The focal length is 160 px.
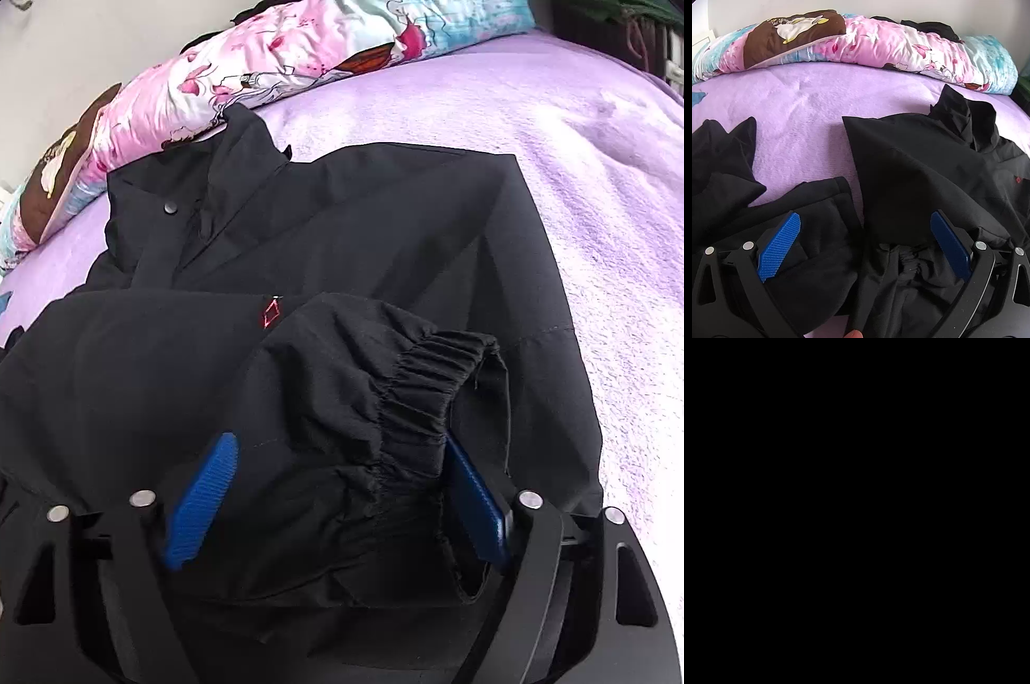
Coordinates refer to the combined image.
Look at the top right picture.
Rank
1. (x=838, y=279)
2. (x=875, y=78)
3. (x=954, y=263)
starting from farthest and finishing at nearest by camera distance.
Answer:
(x=875, y=78) → (x=838, y=279) → (x=954, y=263)

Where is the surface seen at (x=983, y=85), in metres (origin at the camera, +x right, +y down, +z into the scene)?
(0.562, -0.386, 0.498)

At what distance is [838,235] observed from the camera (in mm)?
163

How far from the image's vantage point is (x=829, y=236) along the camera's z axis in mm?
158

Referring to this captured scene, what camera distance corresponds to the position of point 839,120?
342 millimetres

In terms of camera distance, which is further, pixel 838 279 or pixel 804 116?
pixel 804 116

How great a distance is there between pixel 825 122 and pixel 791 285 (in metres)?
0.31

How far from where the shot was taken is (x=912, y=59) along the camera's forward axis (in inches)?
18.05

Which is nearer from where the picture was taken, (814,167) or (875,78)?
(814,167)

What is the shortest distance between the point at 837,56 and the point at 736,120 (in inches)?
16.83

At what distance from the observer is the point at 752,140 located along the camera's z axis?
0.26m

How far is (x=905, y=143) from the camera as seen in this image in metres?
0.27

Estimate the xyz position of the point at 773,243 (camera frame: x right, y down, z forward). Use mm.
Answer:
(-48, 41, 72)

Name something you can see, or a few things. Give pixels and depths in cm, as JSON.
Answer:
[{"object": "purple bed", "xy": [804, 109], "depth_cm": 36.3}, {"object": "sleeve", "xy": [819, 208], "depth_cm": 16.6}, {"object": "rolled quilt", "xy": [867, 49], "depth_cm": 46.1}]

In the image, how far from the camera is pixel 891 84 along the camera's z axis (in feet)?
1.50

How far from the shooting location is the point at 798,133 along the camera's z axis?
31.4 centimetres

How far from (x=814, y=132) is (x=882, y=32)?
48.6 cm

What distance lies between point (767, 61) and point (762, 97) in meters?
0.24
